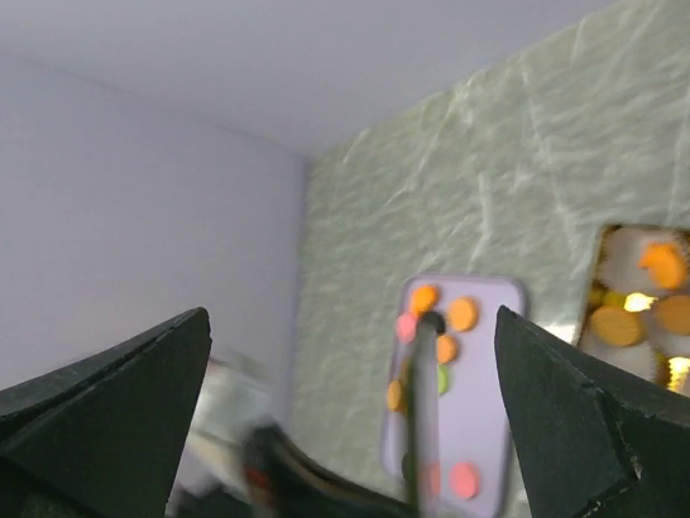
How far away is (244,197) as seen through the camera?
1.02 meters

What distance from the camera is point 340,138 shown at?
101.5 centimetres

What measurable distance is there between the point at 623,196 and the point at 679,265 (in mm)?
115

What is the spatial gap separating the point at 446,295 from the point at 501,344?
0.59 metres

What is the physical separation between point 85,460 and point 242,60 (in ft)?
2.56

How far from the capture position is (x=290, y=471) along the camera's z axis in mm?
282

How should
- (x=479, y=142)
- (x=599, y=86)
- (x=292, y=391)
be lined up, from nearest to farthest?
(x=599, y=86)
(x=479, y=142)
(x=292, y=391)

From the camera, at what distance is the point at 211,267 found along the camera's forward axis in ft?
3.14

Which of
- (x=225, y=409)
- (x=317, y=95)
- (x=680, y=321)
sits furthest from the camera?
(x=317, y=95)

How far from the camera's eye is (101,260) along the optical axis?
0.85m

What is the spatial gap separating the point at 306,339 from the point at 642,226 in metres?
0.65

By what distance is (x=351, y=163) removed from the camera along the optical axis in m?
0.97

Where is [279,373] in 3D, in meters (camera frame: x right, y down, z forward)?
(-0.130, 0.230, 1.005)

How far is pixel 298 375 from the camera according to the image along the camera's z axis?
988 millimetres

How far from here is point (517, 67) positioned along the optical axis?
688mm

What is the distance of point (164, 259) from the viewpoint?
909mm

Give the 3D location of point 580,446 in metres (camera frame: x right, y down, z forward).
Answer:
(0.042, 0.033, 0.085)

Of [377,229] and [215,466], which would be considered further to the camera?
[377,229]

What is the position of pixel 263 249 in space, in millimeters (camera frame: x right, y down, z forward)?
(-166, -20, 1029)

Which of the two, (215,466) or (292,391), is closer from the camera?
(215,466)

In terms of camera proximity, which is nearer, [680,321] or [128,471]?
[128,471]

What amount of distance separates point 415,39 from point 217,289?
1.860ft

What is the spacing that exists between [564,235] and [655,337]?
0.543 feet
